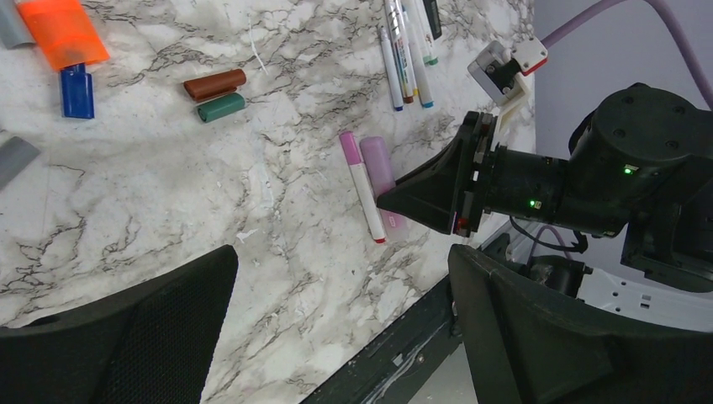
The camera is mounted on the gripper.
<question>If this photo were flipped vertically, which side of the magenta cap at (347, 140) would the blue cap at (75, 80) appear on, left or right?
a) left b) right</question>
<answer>a</answer>
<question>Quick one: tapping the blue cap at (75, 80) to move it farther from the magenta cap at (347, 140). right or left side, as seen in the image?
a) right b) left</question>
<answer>a</answer>
